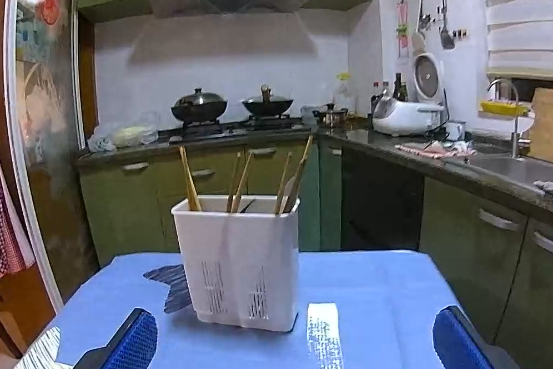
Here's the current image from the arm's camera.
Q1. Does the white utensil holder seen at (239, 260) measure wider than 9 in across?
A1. No

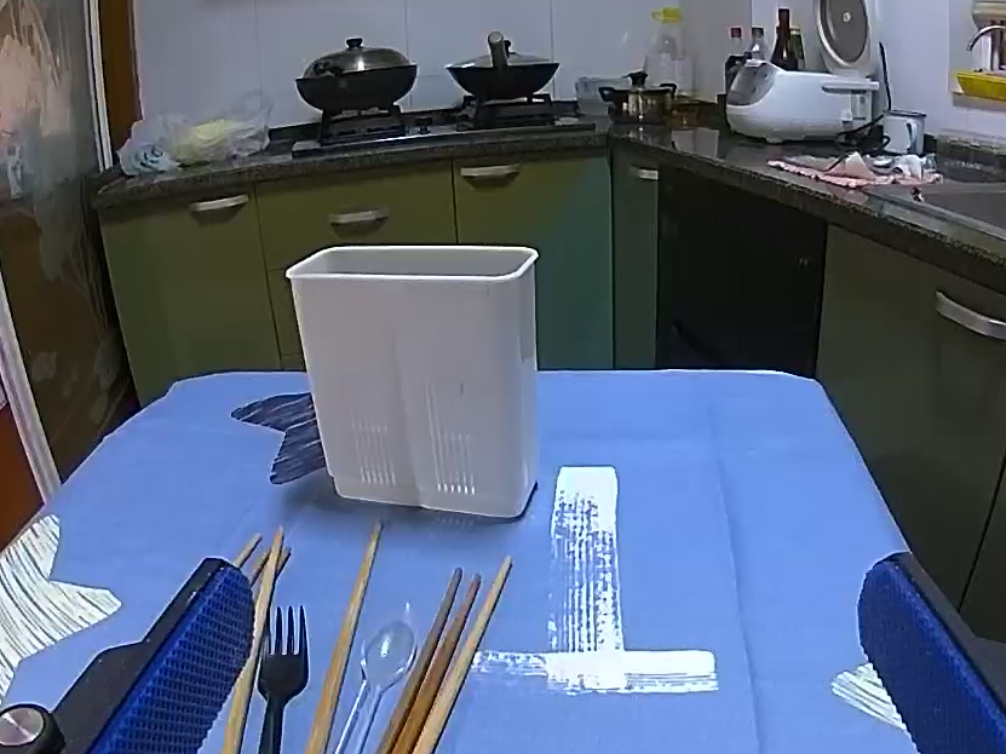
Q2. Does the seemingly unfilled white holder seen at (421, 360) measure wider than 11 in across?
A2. No

